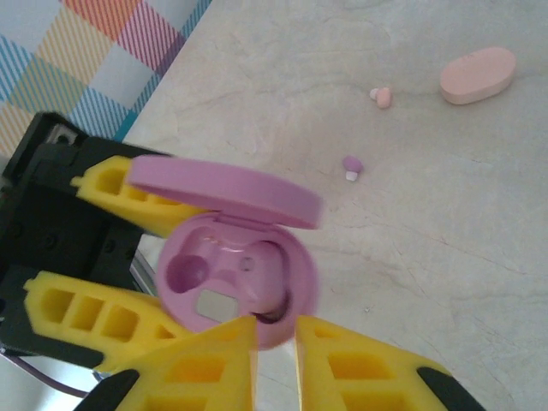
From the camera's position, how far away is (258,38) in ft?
1.63

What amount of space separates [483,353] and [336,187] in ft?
0.65

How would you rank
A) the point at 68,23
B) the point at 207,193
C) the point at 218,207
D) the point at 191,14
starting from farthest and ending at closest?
the point at 191,14
the point at 68,23
the point at 218,207
the point at 207,193

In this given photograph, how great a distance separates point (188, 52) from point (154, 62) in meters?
0.10

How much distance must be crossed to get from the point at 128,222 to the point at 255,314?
90mm

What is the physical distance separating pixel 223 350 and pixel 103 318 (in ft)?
0.20

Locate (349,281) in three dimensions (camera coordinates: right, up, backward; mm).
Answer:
(79, -74, -335)

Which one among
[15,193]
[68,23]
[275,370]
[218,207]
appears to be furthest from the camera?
[68,23]

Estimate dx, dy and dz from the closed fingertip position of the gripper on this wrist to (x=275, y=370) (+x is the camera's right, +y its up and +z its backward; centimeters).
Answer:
(0.4, -13.6, -25.7)

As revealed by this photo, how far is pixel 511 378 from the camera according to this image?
252 millimetres

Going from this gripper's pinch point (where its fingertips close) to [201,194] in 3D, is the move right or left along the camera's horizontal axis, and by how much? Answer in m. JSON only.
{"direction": "left", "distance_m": 0.019}

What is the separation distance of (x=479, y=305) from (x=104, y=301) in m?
0.28

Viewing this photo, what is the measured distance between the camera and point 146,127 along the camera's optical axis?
58.5 cm

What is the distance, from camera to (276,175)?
415 millimetres

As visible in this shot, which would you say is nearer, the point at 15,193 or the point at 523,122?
the point at 15,193

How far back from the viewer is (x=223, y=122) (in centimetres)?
48.8

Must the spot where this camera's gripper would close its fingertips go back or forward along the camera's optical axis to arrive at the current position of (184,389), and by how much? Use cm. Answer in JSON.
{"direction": "back", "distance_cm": 3.5}

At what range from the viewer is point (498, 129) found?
0.987ft

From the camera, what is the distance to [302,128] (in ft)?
1.35

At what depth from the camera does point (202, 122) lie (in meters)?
0.51

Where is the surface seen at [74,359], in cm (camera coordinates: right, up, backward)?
(-6.3, -4.9, -10.8)

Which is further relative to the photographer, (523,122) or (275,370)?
(275,370)

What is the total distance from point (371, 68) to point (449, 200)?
0.18 m

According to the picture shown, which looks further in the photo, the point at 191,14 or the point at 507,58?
the point at 191,14

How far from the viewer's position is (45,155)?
132 millimetres

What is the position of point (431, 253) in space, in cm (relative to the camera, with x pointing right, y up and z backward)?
(14.7, -4.3, -30.3)

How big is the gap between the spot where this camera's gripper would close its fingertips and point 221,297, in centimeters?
2.3
